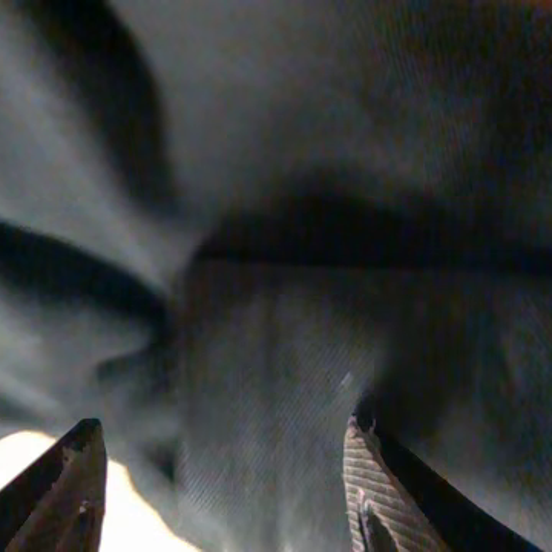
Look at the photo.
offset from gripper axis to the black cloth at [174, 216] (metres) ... 0.012 left, then 0.034 up
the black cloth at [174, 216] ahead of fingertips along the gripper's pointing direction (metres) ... 0.042
